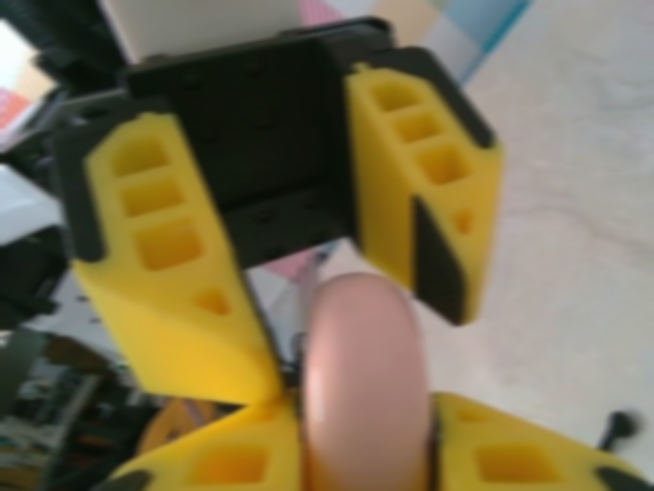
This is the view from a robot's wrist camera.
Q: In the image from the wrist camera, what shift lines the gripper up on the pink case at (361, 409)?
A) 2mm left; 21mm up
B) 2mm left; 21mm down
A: A
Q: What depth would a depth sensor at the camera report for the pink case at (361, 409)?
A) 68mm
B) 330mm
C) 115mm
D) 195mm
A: A
